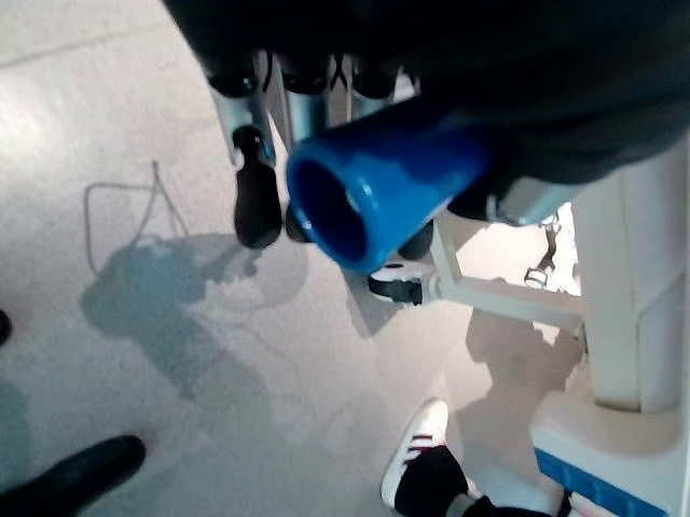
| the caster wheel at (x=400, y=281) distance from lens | 25.7 in |
